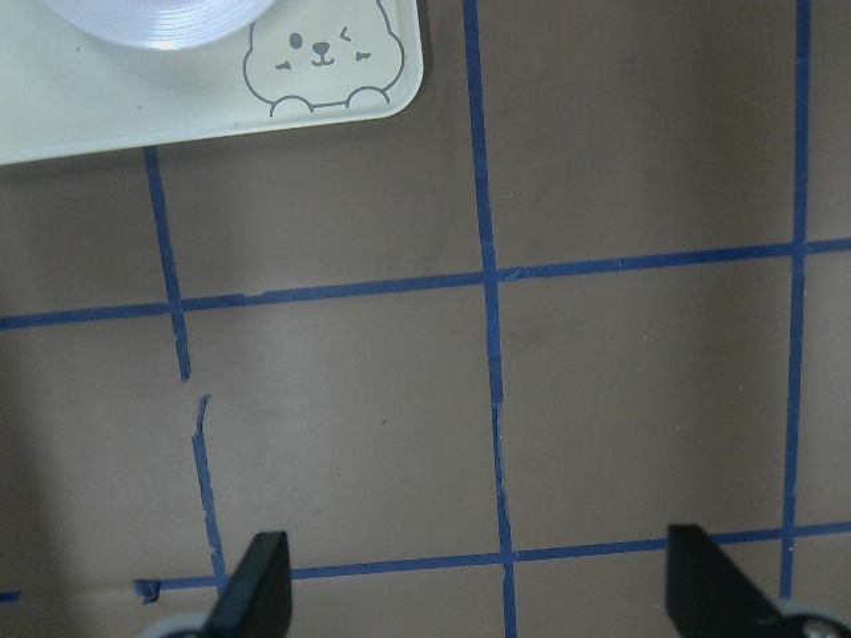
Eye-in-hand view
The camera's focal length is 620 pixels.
**How much approach distance remains between the fingertips and the round white plate at 164,25? Give it in cm.**
30.3 centimetres

**left/right distance from the fingertips to the round white plate at 164,25
Give it in cm.**
20.0 centimetres to the left

**Teleop question: on the wrist feed, do I drive up or down to aim at the round white plate at 164,25?**
up

